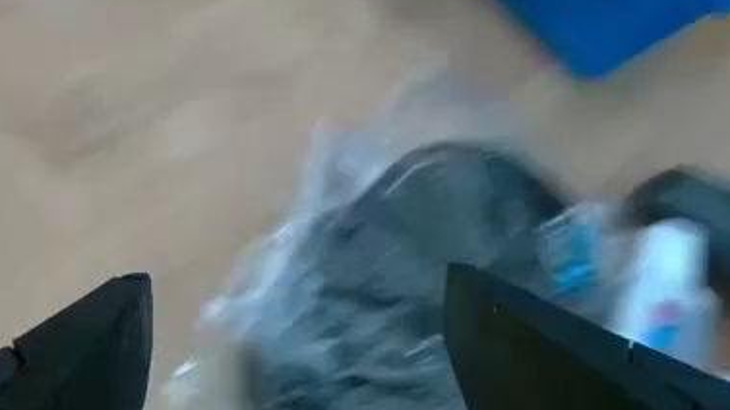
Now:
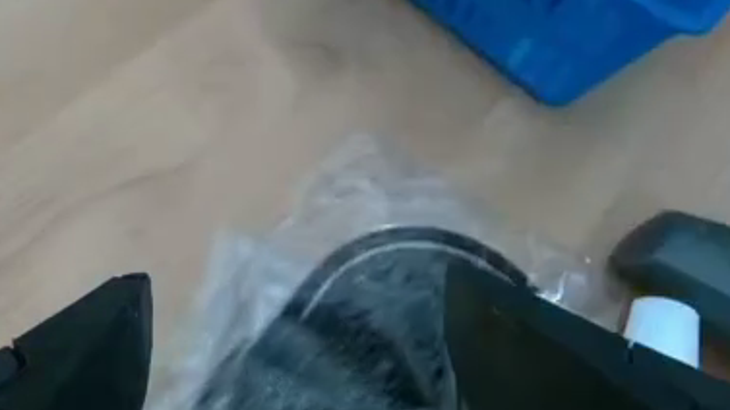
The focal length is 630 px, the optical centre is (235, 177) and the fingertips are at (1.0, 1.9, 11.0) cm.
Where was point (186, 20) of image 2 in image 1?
out of view
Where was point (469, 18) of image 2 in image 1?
out of view
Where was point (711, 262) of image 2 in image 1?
[717, 203]
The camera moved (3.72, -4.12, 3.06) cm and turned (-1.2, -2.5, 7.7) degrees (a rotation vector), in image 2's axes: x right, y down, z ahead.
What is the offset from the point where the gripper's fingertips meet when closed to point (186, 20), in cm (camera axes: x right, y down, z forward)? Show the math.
Same point in image 1: out of view, so can't triangulate
Depth ≈ 22.1 cm
Right of the camera = (x - centre x) * depth / focal length = (186 - 235) * 22.1 / 630 = -1.7 cm
Down from the camera = (y - centre y) * depth / focal length = (20 - 177) * 22.1 / 630 = -5.5 cm
Offset = (right, down, depth) - fingertips = (-1.7, -5.5, 22.1) - (1.0, 1.9, 11.0) = (-2.7, -7.4, 11.1) cm
Between the fingers? no
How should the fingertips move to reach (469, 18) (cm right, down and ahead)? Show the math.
Same point in image 1: out of view, so can't triangulate
Depth ≈ 21.7 cm
Right of the camera = (x - centre x) * depth / focal length = (469 - 235) * 21.7 / 630 = 8.1 cm
Down from the camera = (y - centre y) * depth / focal length = (18 - 177) * 21.7 / 630 = -5.5 cm
Offset = (right, down, depth) - fingertips = (8.1, -5.5, 21.7) - (1.0, 1.9, 11.0) = (7.1, -7.4, 10.7) cm
Between the fingers? no
